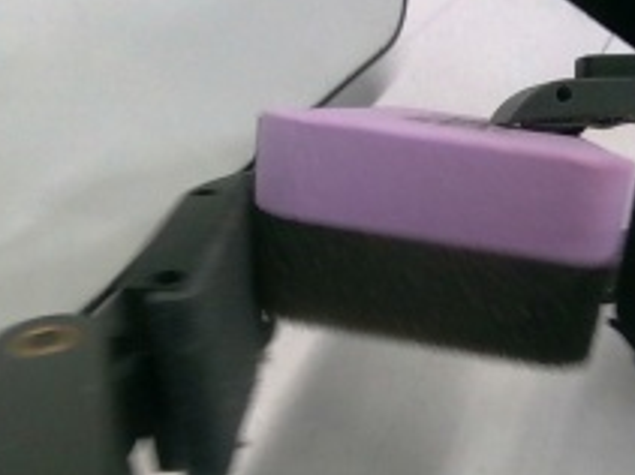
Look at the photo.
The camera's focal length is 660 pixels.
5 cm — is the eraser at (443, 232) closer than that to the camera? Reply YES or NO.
NO

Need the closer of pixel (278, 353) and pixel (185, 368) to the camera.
pixel (185, 368)

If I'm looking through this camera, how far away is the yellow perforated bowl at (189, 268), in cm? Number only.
not in view

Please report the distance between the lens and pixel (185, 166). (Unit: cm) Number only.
19.3

